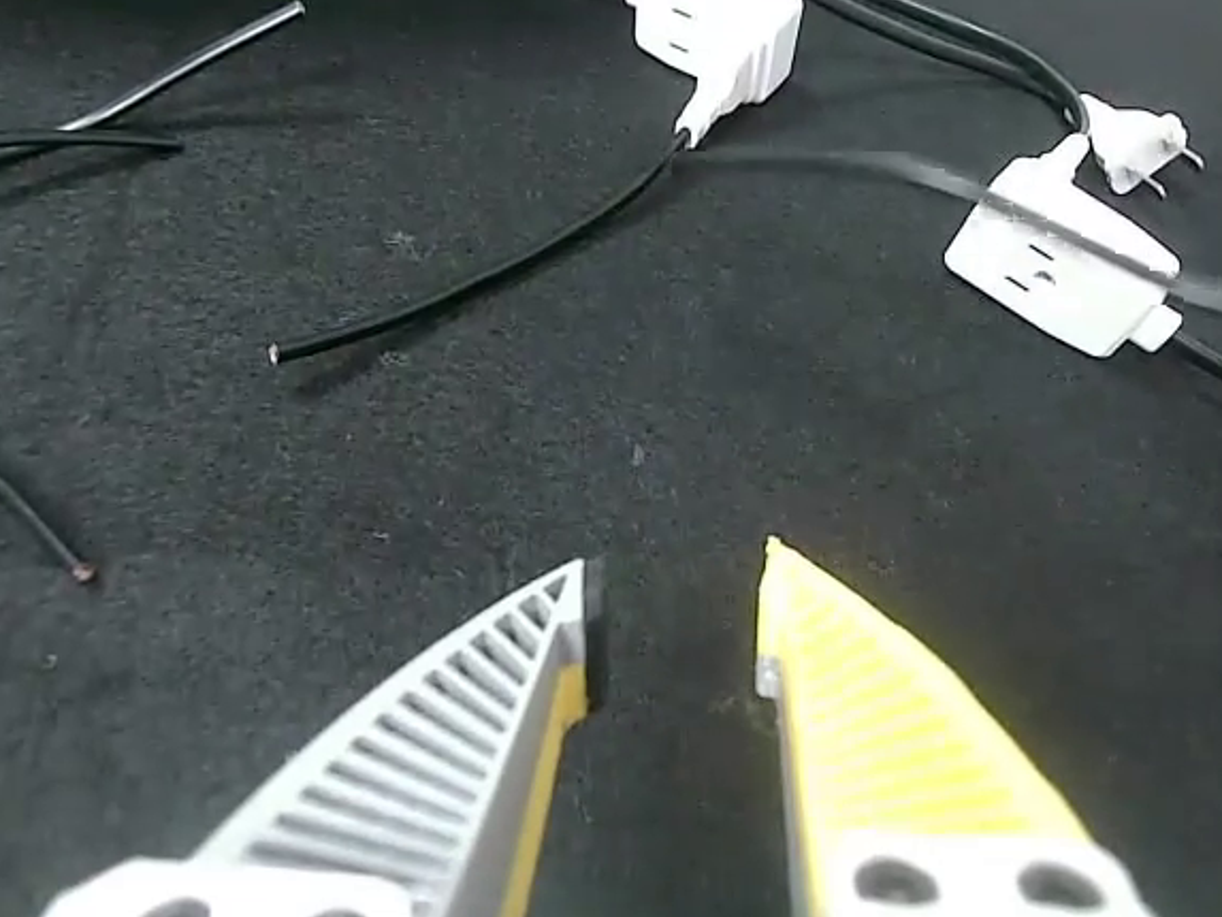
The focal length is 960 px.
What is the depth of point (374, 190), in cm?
25.2
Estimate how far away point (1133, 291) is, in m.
0.234
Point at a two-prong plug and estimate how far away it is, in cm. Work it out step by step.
Position in the image: (1131, 137)
Edge pixels: (1129, 192), (1147, 111)
Size in the image = √((1147 − 1129)² + (192 − 111)²) = 83 px
Real size ≈ 2.4 cm
Depth = focal length × real size / size in the image = 960 × 2.4 / 83 = 27.8 cm
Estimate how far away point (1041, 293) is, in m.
0.246
